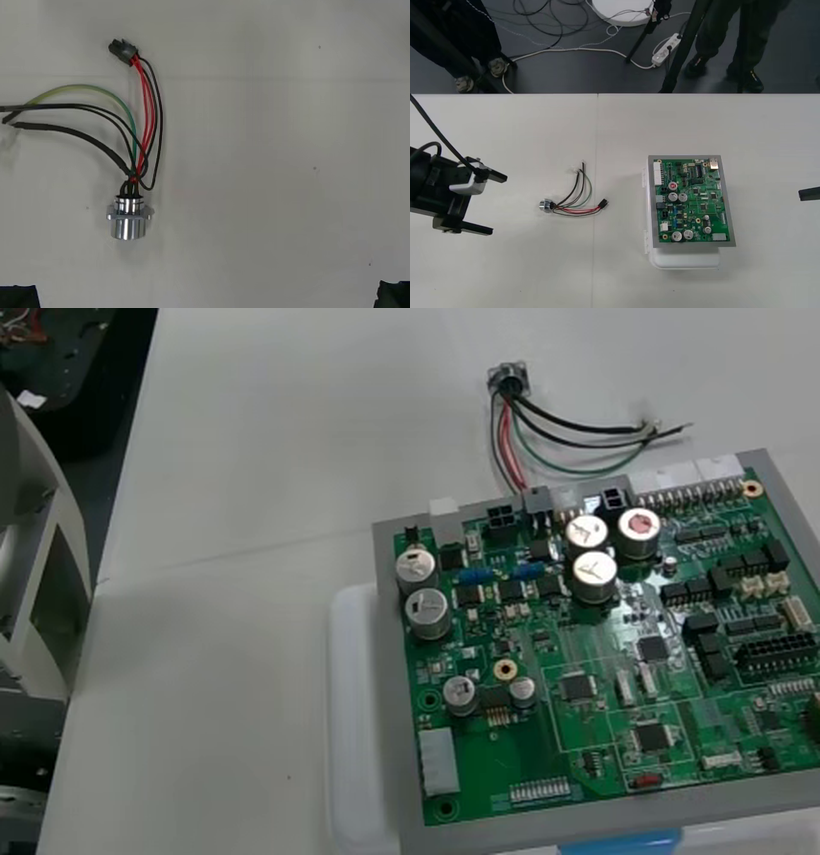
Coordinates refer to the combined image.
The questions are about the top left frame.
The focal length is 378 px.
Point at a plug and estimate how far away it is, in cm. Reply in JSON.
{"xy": [122, 52], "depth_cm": 33.1}
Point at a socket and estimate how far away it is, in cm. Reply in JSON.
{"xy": [129, 218], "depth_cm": 27.9}
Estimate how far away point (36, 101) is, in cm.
30.7
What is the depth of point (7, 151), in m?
0.293
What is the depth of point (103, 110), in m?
0.314
